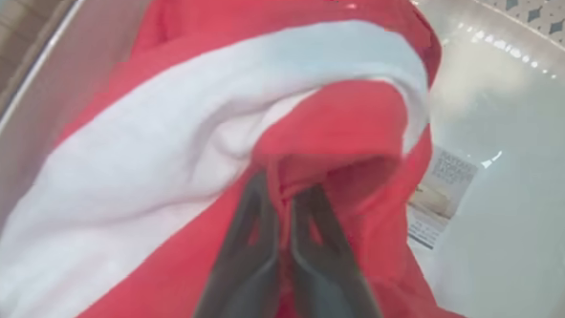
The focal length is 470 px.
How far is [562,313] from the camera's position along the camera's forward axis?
0.22 m

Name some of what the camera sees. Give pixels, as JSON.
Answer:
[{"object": "red clothing", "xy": [177, 132]}]

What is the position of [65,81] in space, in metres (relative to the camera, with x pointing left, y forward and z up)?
(0.058, 0.125, 0.021)

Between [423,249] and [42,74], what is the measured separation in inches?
7.60

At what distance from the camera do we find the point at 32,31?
112 mm

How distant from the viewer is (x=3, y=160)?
121 mm

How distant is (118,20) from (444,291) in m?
0.20

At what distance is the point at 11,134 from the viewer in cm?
12.0

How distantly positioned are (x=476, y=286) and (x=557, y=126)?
9.2 cm

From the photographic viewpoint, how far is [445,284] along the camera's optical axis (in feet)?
0.79

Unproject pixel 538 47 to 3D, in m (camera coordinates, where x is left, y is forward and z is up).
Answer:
(-0.126, 0.224, 0.055)

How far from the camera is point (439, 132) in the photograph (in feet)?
0.81

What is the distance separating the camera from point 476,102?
0.25 m

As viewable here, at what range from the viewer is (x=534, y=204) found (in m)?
0.24
